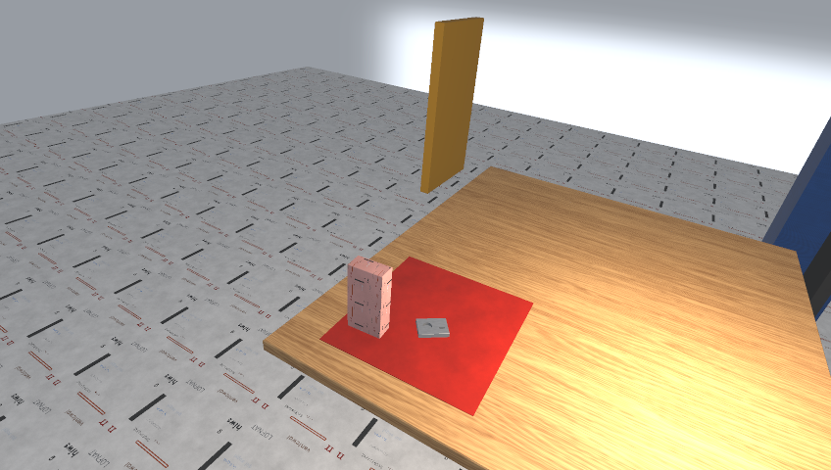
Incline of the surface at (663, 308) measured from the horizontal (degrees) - 0 deg
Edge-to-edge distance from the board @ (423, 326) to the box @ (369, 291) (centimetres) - 5.8 centimeters
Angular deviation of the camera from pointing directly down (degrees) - 59 deg
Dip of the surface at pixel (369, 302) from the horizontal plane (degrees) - 90 deg
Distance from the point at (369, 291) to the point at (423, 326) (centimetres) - 15.8 centimeters
